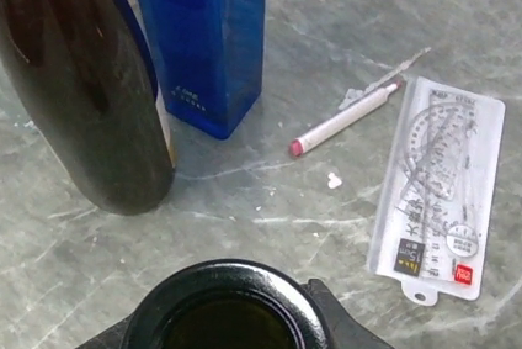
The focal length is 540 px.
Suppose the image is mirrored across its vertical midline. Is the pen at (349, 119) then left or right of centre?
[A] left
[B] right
[A]
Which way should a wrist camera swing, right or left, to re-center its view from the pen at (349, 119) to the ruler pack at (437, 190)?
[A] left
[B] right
[B]
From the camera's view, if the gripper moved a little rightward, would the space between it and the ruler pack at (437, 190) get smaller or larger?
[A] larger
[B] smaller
[B]
